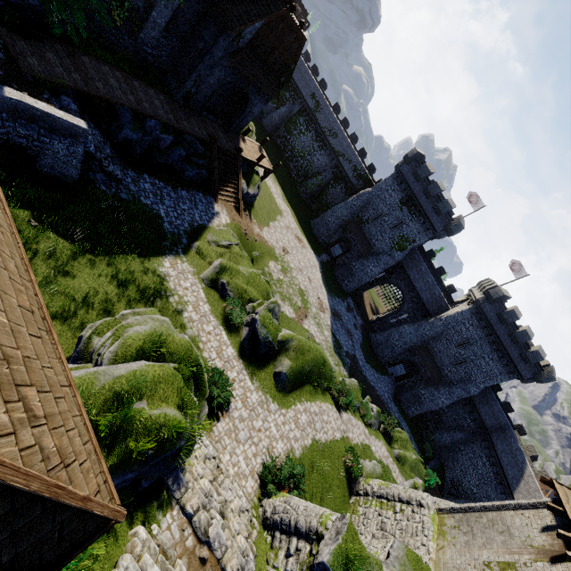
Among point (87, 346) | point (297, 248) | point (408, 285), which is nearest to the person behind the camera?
point (87, 346)

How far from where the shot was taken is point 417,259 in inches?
1588

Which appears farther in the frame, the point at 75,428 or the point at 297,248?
the point at 297,248

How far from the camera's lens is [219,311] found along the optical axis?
16656mm

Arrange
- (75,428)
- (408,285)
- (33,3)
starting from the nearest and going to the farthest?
(75,428)
(33,3)
(408,285)

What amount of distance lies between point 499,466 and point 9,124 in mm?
50409

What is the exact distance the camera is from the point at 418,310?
4141 cm

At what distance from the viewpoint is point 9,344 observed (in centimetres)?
237

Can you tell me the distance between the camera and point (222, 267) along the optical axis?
17766 millimetres

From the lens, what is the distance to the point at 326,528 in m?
10.4

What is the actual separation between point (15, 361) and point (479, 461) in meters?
47.4

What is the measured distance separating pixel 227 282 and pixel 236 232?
23.3 ft

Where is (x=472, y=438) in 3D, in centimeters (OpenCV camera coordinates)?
(2478, 2028, 3784)

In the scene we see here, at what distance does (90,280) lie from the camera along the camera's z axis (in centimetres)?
1215

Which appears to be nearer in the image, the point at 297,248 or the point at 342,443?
the point at 342,443

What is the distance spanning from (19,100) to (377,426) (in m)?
31.9

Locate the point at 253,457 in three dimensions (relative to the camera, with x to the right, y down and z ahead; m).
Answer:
(-1.48, 8.03, 13.34)

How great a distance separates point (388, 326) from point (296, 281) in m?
20.6

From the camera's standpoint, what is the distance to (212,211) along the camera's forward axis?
21.4m

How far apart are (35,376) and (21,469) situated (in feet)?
3.77

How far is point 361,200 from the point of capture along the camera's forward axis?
3988 cm

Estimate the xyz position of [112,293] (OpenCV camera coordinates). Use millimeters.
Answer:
(-7648, 336, 12648)

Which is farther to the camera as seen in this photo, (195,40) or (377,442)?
(377,442)
